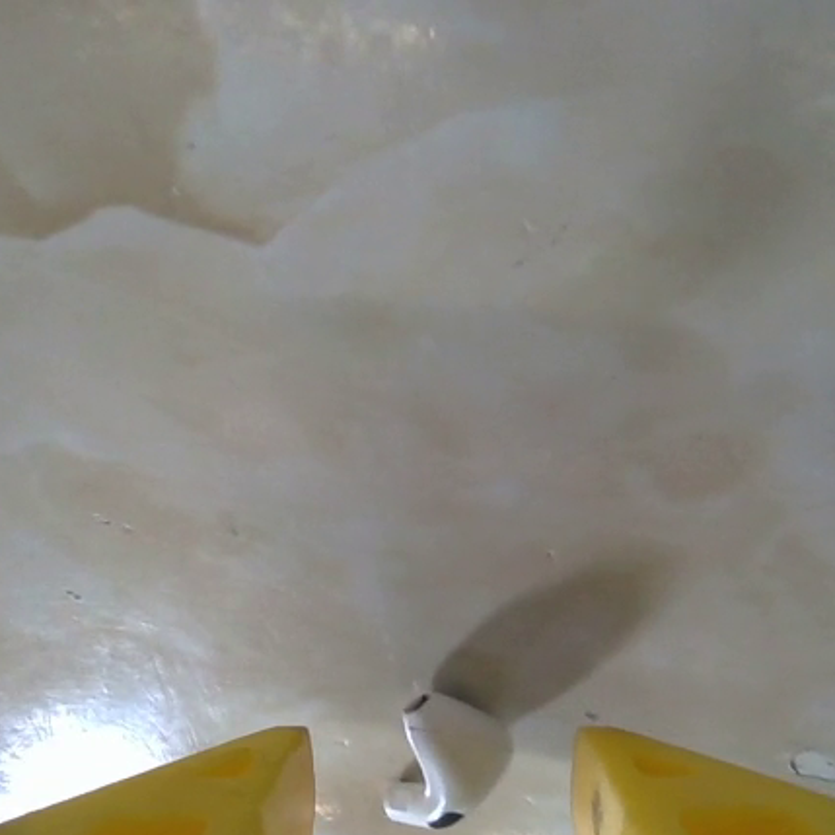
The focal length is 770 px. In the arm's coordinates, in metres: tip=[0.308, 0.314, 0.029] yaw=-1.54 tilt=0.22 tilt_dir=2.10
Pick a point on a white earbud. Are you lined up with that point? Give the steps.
White earbud: at (462, 748)
Going straight down, the gripper lands at: (468, 651)
Offset right in the image ≈ 0.001 m
Offset up in the image ≈ -0.013 m
Image right, in the arm's axes = (cos(yaw), sin(yaw)) = (cos(-1.54), sin(-1.54)) = (0.031, -1.000)
Image up, in the arm's axes = (-sin(yaw), cos(yaw)) = (1.000, 0.031)
Move = offset right × image right + offset up × image up = 0.001 × (0.031, -1.000) + (-0.013) × (1.000, 0.031) = (-0.013, -0.001) m
Goal = tip + move = (0.308, 0.314) + (-0.013, -0.001) = (0.295, 0.313) m
Distance to move = √((-0.013)² + (-0.001)²) = 0.013 m
Lined up (within 0.02 m)? 0.013 < 0.02, so yes
